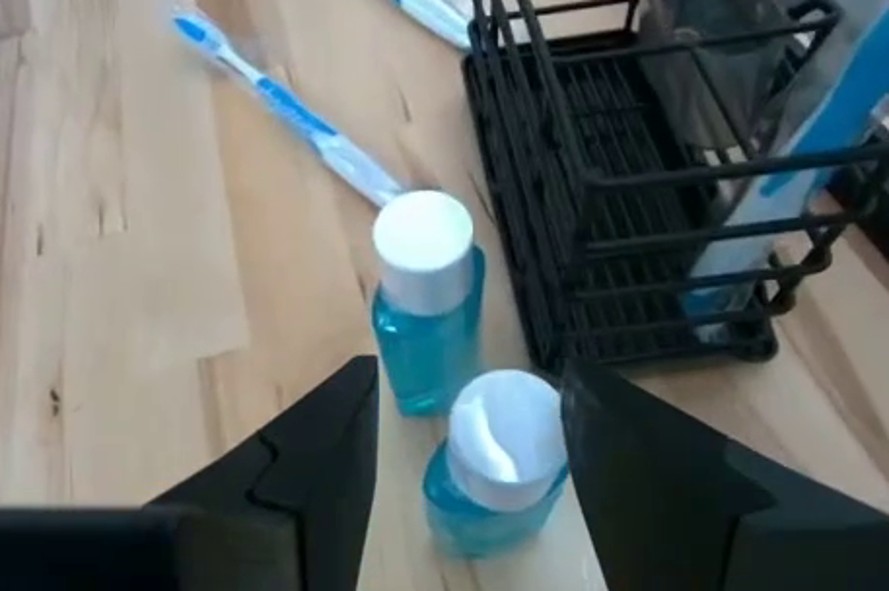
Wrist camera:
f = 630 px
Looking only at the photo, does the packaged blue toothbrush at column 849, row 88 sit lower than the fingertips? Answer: No.
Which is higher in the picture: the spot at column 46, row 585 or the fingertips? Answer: The fingertips are higher in the picture.
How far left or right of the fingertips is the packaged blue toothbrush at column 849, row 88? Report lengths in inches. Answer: The left-right offset of the packaged blue toothbrush at column 849, row 88 with respect to the end effector is 3.0in to the right.
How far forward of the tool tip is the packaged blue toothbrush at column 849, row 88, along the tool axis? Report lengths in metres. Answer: Measured along the approach axis, the fingertips are short of the packaged blue toothbrush at column 849, row 88 by 0.034m.
